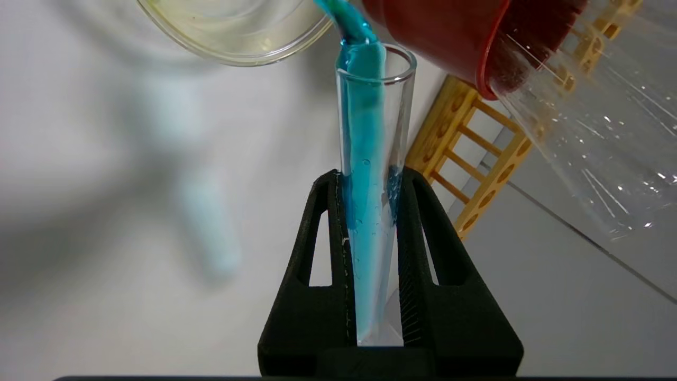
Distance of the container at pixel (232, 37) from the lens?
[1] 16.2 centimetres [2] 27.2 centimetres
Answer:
[1]
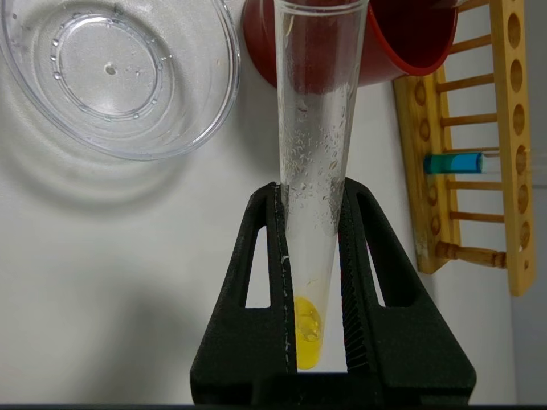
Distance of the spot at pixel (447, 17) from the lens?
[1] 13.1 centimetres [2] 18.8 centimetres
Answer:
[2]
